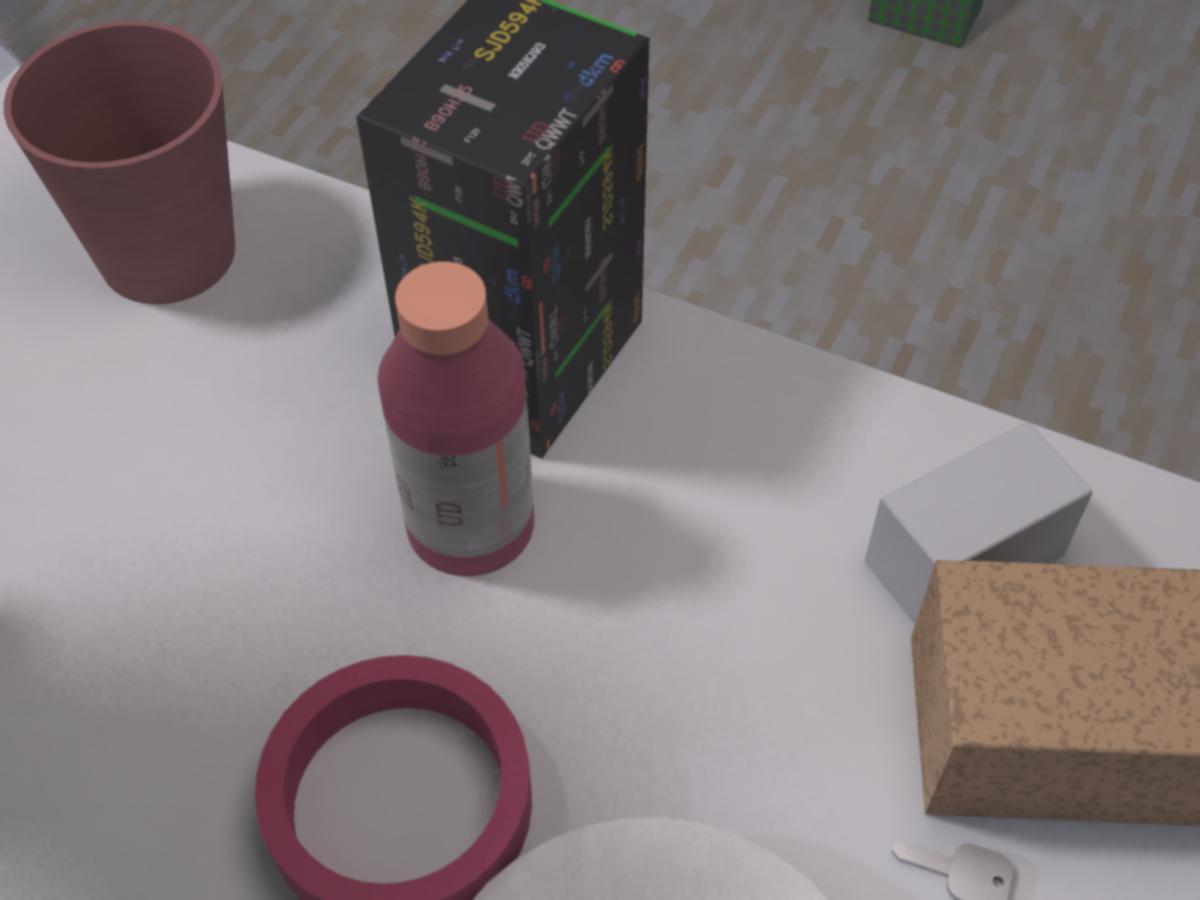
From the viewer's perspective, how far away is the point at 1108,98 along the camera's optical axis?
7.090 feet

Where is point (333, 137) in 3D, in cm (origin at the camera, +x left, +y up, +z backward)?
(36.2, 42.4, -212.3)

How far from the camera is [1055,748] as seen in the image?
1.681 ft

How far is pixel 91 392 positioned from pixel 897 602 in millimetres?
351

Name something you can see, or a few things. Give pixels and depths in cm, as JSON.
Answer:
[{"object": "bottle", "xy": [457, 425], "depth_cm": 54.0}, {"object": "cup", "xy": [126, 112], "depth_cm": 69.5}]

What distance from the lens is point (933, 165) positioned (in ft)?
6.847

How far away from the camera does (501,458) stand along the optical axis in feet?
1.852

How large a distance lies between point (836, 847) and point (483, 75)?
0.301 metres

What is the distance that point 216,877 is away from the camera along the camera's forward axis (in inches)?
21.61

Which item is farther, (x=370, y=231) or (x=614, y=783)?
(x=370, y=231)

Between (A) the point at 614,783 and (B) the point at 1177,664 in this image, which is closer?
(B) the point at 1177,664

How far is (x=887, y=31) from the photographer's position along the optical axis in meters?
2.244

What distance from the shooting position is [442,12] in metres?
2.273

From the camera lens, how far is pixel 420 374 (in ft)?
1.745

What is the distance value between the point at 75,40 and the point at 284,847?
0.355 meters

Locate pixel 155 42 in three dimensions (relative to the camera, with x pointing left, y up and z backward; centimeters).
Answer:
(19.0, 17.5, -67.0)

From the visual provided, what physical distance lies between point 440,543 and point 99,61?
10.44 inches

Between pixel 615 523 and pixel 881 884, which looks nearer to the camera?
pixel 881 884
